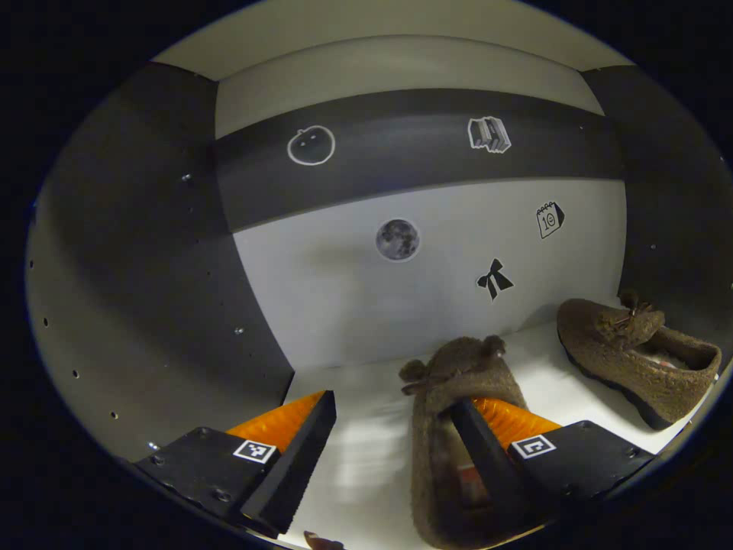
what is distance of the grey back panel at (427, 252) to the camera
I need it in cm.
22.3cm.
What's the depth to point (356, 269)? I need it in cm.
23.3cm.
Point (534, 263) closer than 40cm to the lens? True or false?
True.
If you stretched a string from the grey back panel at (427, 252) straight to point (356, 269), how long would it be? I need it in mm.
71mm.
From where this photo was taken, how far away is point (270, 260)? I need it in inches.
9.2in.
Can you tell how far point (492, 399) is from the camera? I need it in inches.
4.3in.
